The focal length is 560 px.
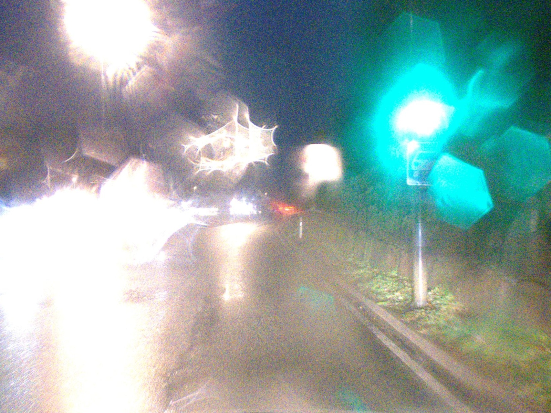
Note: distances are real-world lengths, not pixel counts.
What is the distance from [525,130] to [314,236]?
774 inches

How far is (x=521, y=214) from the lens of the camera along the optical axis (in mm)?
6535

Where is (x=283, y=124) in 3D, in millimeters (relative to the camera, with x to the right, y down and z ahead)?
(336, -3187, 22739)

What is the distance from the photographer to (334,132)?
74.5 ft

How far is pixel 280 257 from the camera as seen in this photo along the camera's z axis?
18.3m

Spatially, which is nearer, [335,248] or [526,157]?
[526,157]

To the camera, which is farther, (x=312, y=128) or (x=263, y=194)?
(x=263, y=194)

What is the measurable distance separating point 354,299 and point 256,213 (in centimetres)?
6059

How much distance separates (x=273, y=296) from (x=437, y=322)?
343 centimetres

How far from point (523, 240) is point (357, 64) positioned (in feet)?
10.8

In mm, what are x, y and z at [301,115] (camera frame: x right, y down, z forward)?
(1063, -3545, 22677)

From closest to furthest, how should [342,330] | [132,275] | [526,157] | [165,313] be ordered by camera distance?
[526,157], [342,330], [165,313], [132,275]

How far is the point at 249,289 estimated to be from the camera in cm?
1067

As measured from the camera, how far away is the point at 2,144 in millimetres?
16739

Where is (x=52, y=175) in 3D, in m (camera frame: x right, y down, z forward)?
(-7.08, -0.93, 17.43)

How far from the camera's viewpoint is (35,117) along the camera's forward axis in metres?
17.1

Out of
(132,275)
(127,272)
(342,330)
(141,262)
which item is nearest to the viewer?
(342,330)

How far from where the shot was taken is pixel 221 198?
6874 cm

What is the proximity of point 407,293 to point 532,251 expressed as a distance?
2479 millimetres

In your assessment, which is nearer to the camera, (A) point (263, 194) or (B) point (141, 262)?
(B) point (141, 262)

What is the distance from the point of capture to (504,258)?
22.6 ft

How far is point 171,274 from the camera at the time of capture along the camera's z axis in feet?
42.9

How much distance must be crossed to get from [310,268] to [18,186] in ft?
30.6
